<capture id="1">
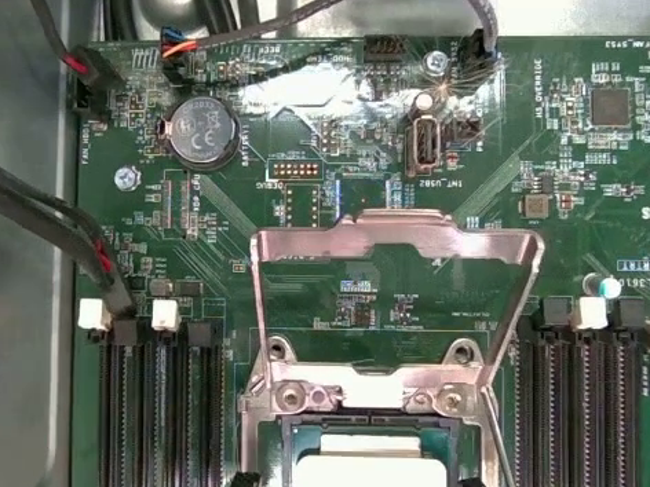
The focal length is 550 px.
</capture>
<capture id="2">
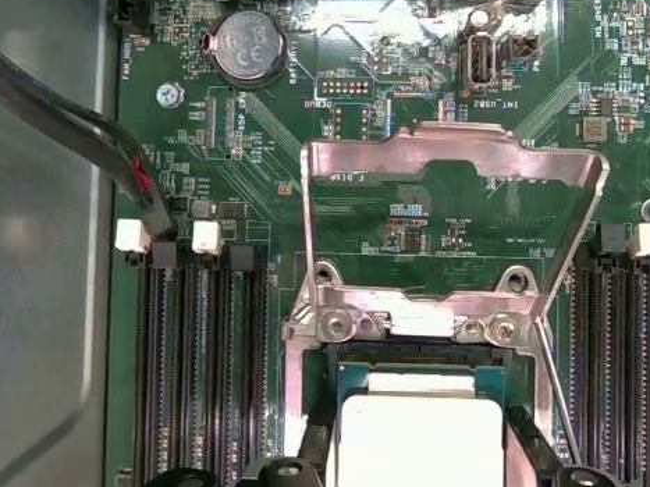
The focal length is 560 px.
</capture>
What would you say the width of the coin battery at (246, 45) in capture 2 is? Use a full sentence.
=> Measured across, the coin battery at (246, 45) in capture 2 comes to 0.023 metres.
